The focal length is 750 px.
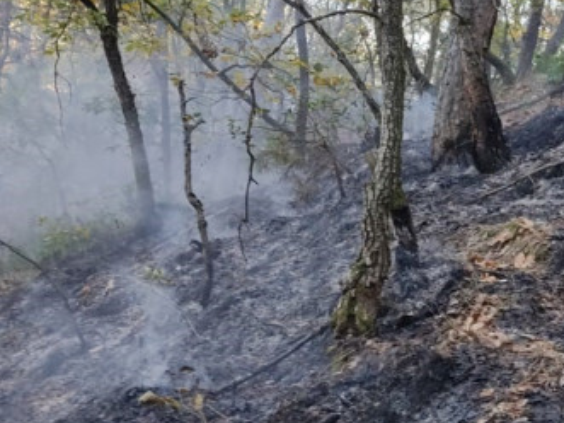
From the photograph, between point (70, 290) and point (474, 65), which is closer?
point (474, 65)

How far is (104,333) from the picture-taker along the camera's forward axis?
6.97 meters

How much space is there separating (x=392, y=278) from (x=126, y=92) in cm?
502

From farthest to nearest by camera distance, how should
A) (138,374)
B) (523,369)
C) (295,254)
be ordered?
(295,254)
(138,374)
(523,369)

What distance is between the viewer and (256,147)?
1253 cm

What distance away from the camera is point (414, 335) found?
415 centimetres

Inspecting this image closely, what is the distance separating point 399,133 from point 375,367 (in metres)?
1.36

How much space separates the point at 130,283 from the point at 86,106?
11.6 metres

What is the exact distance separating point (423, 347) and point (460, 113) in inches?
127

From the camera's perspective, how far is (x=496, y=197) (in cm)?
594

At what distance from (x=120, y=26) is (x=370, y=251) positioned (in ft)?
19.1

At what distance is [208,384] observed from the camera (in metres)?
4.79

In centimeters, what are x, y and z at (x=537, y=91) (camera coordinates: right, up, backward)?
(312, 149, -883)

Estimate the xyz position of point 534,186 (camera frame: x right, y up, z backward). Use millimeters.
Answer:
(2034, 198, -5849)

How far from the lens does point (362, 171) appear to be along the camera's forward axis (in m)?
8.85

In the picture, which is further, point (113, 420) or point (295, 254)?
point (295, 254)

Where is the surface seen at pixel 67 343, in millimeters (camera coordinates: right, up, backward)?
(-1732, -1111, -7009)

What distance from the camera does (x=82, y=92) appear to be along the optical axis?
32.8m

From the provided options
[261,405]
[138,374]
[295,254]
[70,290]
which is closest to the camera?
[261,405]

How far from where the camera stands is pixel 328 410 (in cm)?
378

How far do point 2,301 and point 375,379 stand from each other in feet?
20.5

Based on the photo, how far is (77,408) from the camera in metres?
5.18

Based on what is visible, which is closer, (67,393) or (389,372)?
(389,372)
